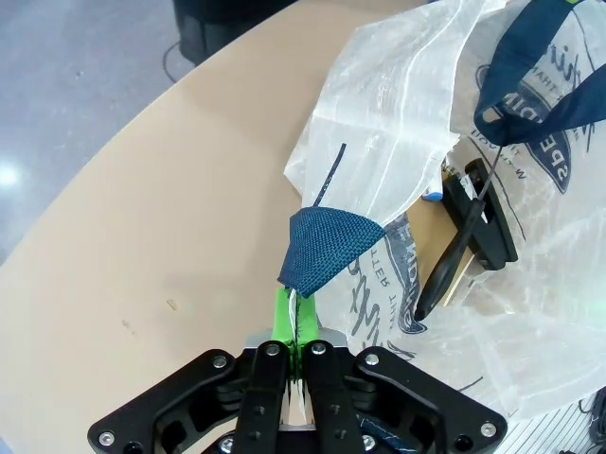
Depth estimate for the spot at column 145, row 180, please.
0.35 metres
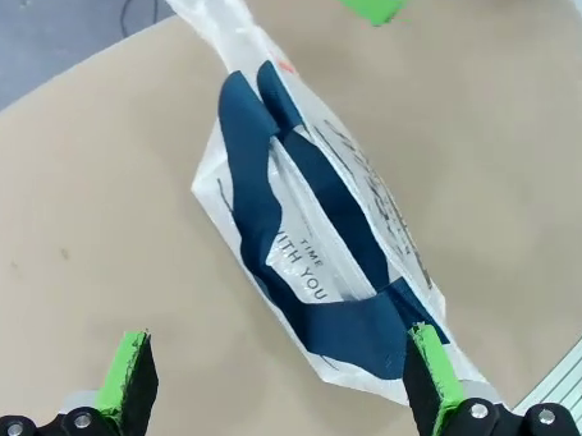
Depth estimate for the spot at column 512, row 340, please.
0.48 metres
